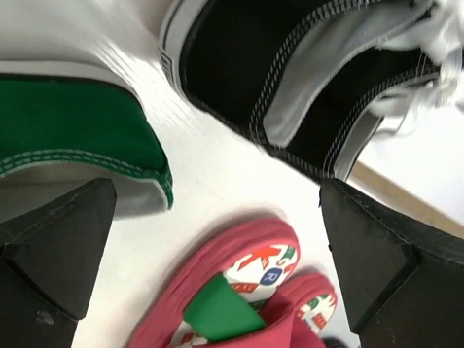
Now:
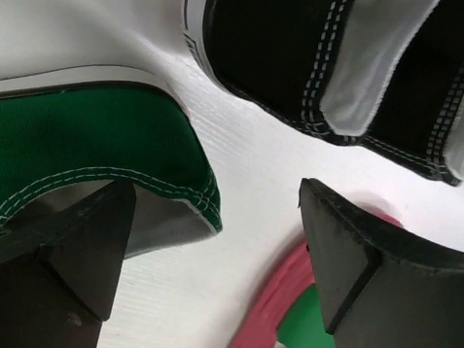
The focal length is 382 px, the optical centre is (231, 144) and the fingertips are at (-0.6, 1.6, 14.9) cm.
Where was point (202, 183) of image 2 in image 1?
[163, 172]
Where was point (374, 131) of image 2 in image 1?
[290, 146]
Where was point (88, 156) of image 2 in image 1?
[66, 140]
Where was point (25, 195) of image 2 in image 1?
[7, 165]
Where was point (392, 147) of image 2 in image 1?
[300, 159]
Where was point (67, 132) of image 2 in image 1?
[52, 116]
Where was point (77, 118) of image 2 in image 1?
[63, 105]
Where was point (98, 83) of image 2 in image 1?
[81, 78]
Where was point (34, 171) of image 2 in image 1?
[17, 145]
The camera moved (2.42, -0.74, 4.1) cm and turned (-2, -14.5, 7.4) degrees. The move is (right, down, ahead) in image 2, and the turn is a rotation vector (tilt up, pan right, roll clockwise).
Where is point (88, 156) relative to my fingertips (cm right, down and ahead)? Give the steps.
Same point in image 1: (66, 140)
Lens distortion: small
With the camera's turn undone = (66, 140) rotated by (2, 14.5, -7.4) degrees = (171, 141)
Disparity in x = 171 - 88 = 83 px
Pixels from centre = 171 - 231 = -60 px
Depth = (focal length * move right - pixels from centre * move ahead) / disparity = (382 * 2.42 - (-60) * 4.1) / 83 = (924.44 - (-246)) / 83 = 1170.44 / 83 = 14.1 cm
Right of the camera = (x - centre x) * depth / focal length = (88 - 231) * 14.1 / 382 = -5.3 cm
Down from the camera = (y - centre y) * depth / focal length = (156 - 144) * 14.1 / 382 = 0.4 cm
From the fingertips = (right, down, depth) - fingertips = (-5.3, 0.4, 14.1) - (-0.6, 1.6, 14.9) = (-4.7, -1.2, -0.8) cm
Between the fingers? maybe
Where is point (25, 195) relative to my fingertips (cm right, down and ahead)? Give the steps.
Same point in image 1: (7, 165)
Lens distortion: small
With the camera's turn undone = (7, 165) rotated by (2, 14.5, -7.4) degrees = (126, 170)
Disparity in x = 126 - 25 = 101 px
Pixels from centre = 126 - 231 = -105 px
Depth = (focal length * move right - pixels from centre * move ahead) / disparity = (382 * 2.42 - (-105) * 4.1) / 101 = (924.44 - (-430.5)) / 101 = 1354.94 / 101 = 13.4 cm
Right of the camera = (x - centre x) * depth / focal length = (25 - 231) * 13.4 / 382 = -7.2 cm
Down from the camera = (y - centre y) * depth / focal length = (195 - 144) * 13.4 / 382 = 1.8 cm
From the fingertips = (right, down, depth) - fingertips = (-7.2, 1.8, 13.4) - (-0.6, 1.6, 14.9) = (-6.6, 0.2, -1.5) cm
Between the fingers? no
